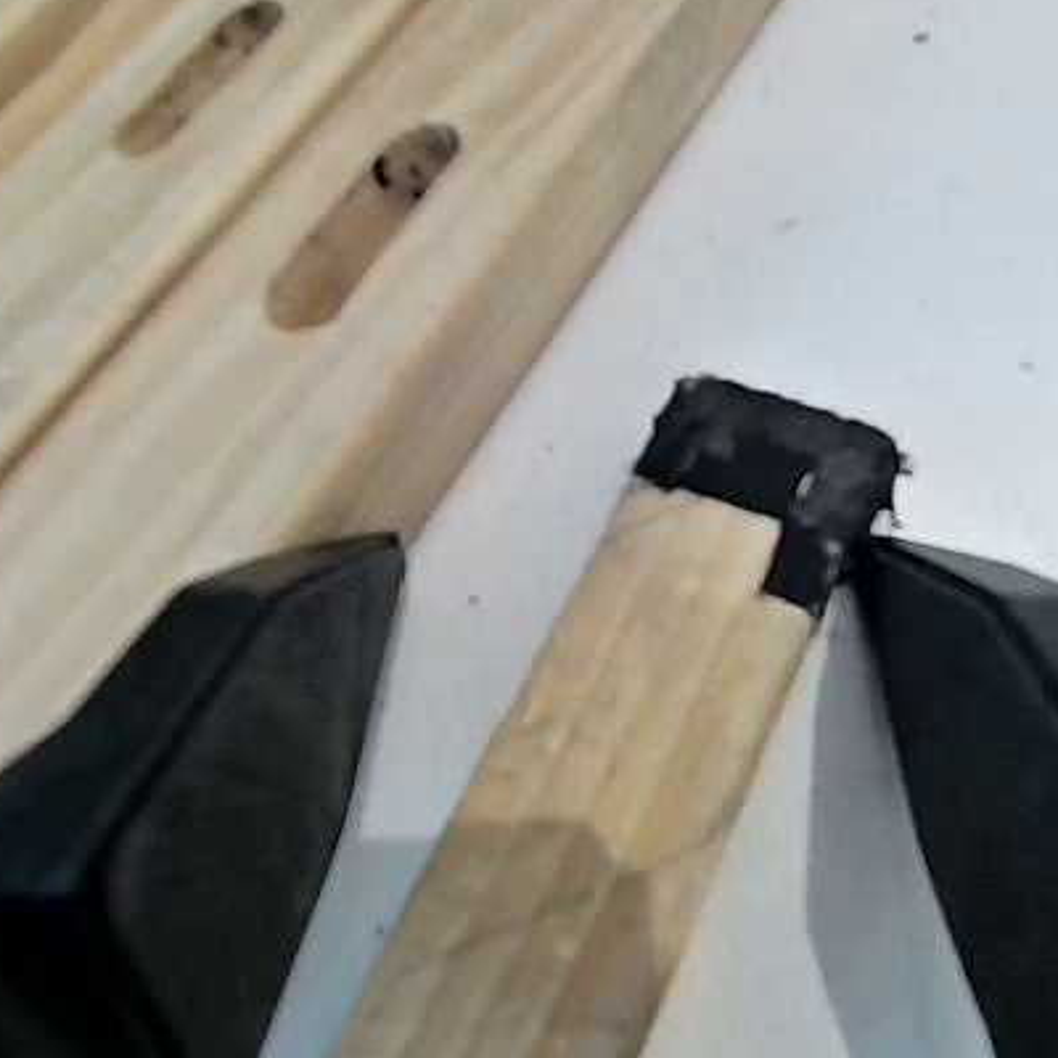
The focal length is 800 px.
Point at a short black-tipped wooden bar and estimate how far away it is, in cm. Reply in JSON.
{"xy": [599, 781], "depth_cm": 8.1}
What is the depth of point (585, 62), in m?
0.106
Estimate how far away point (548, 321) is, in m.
0.114
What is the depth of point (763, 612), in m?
0.087
